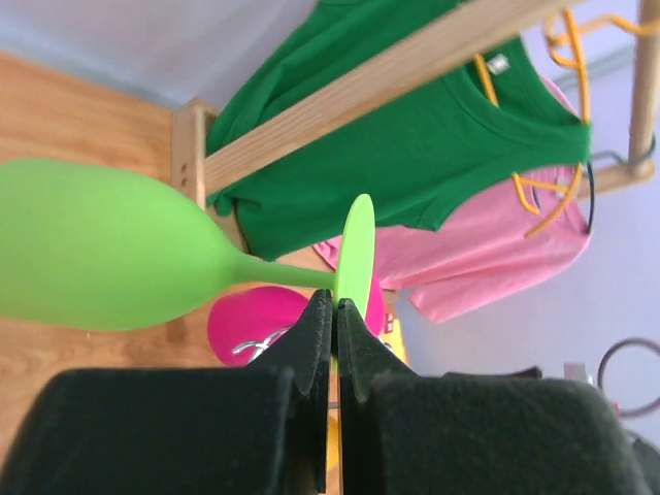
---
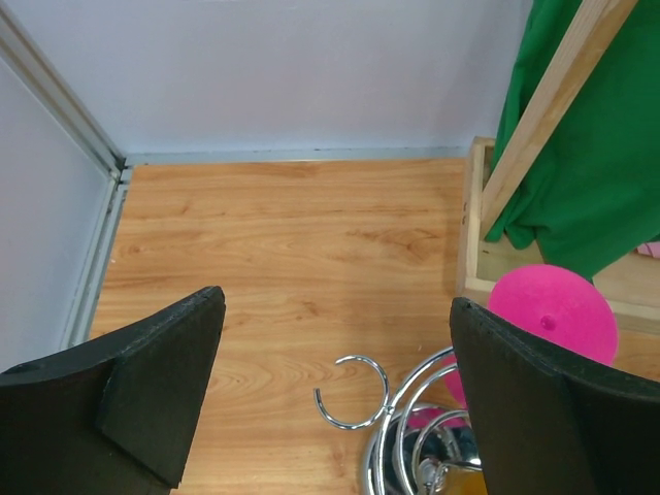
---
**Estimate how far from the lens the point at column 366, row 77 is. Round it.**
53 centimetres

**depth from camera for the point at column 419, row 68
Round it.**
52 centimetres

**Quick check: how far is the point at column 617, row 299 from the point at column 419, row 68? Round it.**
39 centimetres

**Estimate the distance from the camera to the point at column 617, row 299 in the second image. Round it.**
51 centimetres

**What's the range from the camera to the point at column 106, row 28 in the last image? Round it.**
46 centimetres

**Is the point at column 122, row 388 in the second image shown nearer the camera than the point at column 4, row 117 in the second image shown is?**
yes

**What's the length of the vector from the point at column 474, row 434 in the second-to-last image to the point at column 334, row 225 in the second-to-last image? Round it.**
51 centimetres

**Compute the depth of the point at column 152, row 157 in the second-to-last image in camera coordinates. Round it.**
54 centimetres

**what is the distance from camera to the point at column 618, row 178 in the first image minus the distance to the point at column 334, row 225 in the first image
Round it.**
17 centimetres

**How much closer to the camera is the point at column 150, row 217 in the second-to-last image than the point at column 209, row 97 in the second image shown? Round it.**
39 centimetres

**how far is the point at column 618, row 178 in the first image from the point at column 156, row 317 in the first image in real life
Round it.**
81 centimetres

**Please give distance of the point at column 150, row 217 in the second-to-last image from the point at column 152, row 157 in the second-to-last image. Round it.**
42 centimetres

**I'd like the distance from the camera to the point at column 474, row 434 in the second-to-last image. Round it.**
3 centimetres

